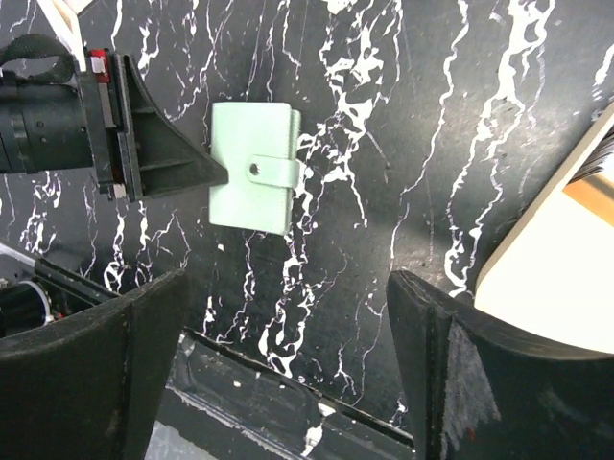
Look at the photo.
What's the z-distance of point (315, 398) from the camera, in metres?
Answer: 0.340 metres.
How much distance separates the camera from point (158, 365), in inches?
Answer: 4.2 inches.
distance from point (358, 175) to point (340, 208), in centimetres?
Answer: 3.0 centimetres.
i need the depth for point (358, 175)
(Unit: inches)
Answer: 11.6 inches.
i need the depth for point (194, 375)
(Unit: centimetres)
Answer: 39.6 centimetres.
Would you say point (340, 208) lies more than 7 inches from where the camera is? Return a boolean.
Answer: True
